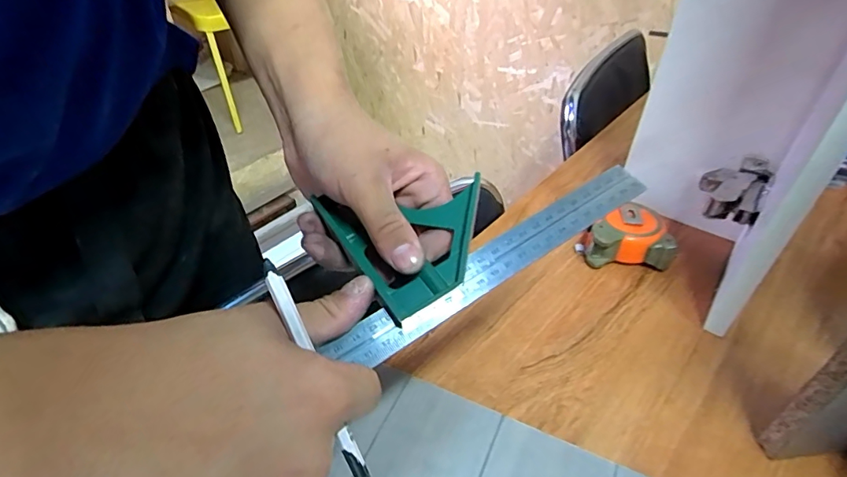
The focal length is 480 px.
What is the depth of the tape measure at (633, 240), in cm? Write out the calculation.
Endpoints: (575, 244), (677, 247)
Real size ≈ 11.7 cm
Size in the image = sqrt((677 - 575)^2 + (247 - 244)^2) = 102 px
Distance from the camera = focal length * real size / size in the image = 480 * 11.7 / 102 = 55.1 cm
